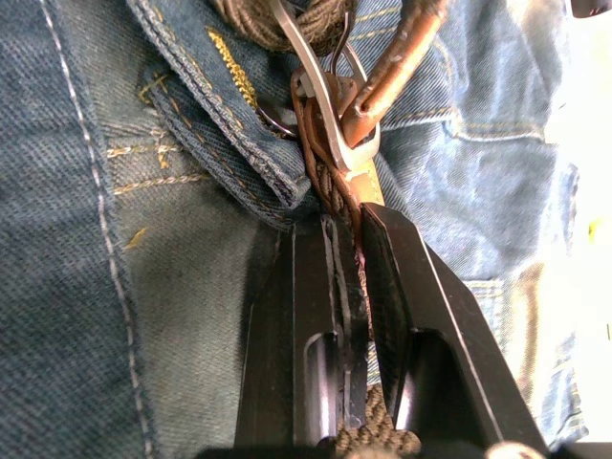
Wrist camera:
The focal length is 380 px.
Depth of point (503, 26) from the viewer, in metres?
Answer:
0.206 m.
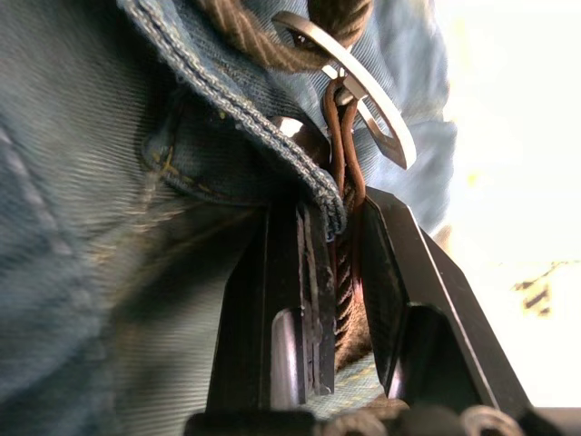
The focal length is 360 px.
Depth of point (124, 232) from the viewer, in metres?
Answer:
0.077 m.
